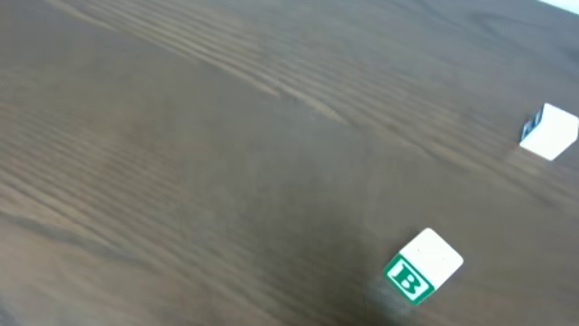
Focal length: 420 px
What distance is the block @ (427,261) from the camera at?
A) 54 cm
B) 117 cm
C) 254 cm
D) 25 cm
Answer: D
What's the actual width across the block @ (427,261)?
A) 7 cm
B) 4 cm
C) 2 cm
Answer: B
